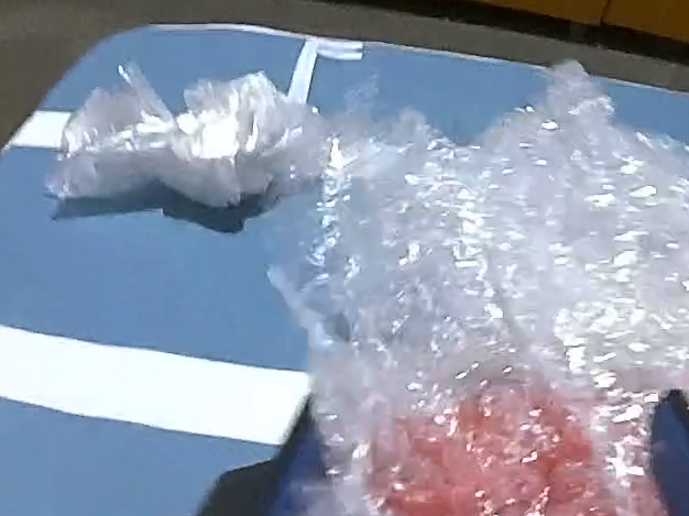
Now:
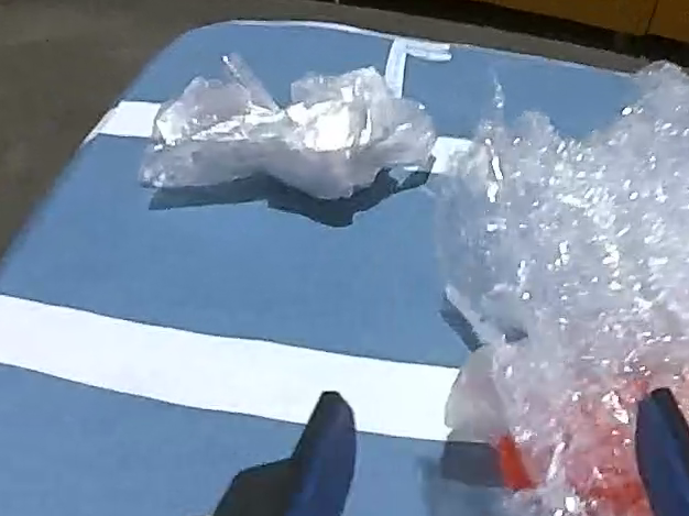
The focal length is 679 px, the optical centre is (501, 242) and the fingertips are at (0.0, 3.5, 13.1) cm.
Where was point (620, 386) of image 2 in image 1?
[455, 397]
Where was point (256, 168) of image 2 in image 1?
[151, 177]
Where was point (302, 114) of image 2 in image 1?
[189, 123]
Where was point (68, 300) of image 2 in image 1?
out of view
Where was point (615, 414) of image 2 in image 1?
[441, 426]
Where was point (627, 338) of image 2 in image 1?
[468, 347]
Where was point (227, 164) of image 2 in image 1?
[124, 173]
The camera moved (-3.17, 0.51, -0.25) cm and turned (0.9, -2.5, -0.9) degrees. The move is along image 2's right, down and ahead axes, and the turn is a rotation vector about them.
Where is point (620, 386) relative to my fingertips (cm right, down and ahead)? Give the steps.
In image 1: (455, 397)
Lens distortion: small
Corrected for the turn = (455, 397) rotated by (-0.9, 2.5, 0.9) degrees = (482, 407)
Parallax in x = 482 - 620 = -138 px
Pixels from centre = 482 - 501 = -19 px
Depth = (focal length * move right - pixels from centre * move ahead) / parallax = (679 * (-3.17) - (-19) * (-0.25)) / (-138) = (-2152.43 - 4.75) / (-138) = -2157.18 / (-138) = 15.6 cm
Right of the camera = (x - centre x) * depth / focal length = (620 - 501) * 15.6 / 679 = 2.7 cm
Down from the camera = (y - centre y) * depth / focal length = (386 - 242) * 15.6 / 679 = 3.3 cm
From the fingertips = (right, down, depth) - fingertips = (2.7, 3.3, 15.6) - (0.0, 3.5, 13.1) = (2.7, -0.2, 2.5) cm
Between the fingers? no
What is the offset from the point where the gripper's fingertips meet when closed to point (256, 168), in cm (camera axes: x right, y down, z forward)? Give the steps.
In image 1: (151, 177)
Lens distortion: too large to triangulate
Depth ≈ 25.0 cm
Right of the camera ≈ -9.5 cm
Down from the camera ≈ -2.9 cm
From the fingertips = (right, down, depth) - fingertips = (-9.5, -2.9, 25.0) - (0.0, 3.5, 13.1) = (-9.5, -6.4, 11.9) cm
Between the fingers? no
